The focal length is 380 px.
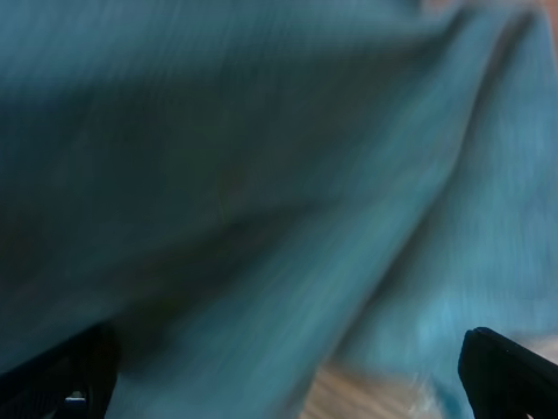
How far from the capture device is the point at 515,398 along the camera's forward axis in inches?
2.99

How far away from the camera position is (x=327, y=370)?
281 mm

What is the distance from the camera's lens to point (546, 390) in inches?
2.52

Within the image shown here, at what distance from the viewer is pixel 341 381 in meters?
0.27

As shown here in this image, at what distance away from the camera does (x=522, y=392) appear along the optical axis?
0.07m

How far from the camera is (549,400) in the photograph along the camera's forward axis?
0.06 meters

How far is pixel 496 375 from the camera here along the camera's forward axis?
0.08 meters

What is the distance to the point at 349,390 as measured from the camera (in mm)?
270
